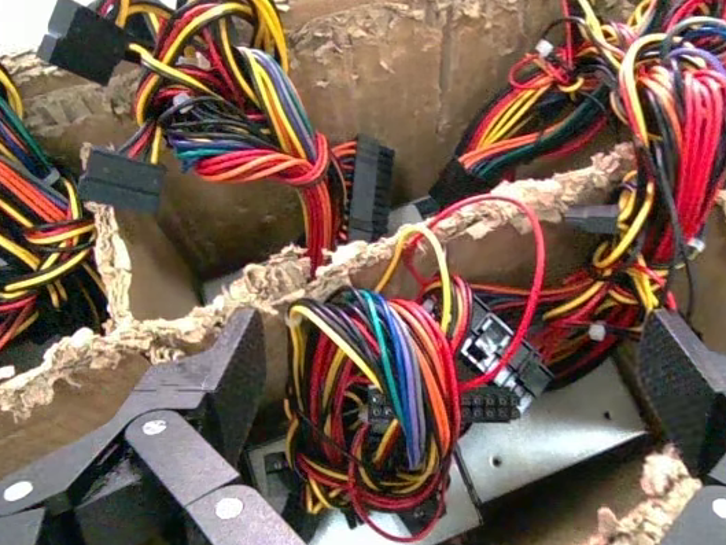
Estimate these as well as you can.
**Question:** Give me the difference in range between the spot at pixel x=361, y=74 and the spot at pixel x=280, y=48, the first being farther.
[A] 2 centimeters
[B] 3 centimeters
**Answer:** B

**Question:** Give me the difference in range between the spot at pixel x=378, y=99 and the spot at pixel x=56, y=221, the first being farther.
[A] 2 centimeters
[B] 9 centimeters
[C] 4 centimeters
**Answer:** C

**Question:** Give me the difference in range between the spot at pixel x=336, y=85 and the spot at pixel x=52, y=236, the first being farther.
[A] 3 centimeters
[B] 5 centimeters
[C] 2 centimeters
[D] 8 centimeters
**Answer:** A

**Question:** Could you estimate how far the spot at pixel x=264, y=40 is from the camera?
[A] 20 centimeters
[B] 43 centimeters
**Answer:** A

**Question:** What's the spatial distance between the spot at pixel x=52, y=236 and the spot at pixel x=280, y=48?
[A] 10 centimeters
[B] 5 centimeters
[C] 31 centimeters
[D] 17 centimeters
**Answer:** A

